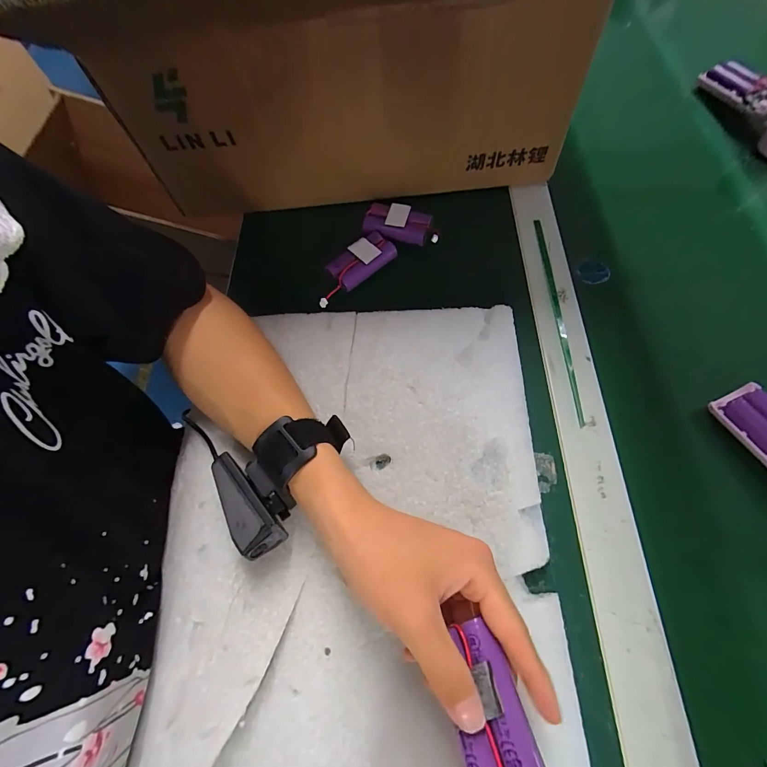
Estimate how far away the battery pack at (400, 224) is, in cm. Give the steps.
Edges: (363, 217), (437, 233)
Real size ≈ 7.8 cm
Size in the image = √((437 - 363)² + (233 - 217)²) = 76 px
Focal length ≈ 370 px
Distance from the camera = focal length × real size / size in the image = 370 × 7.8 / 76 = 38.0 cm
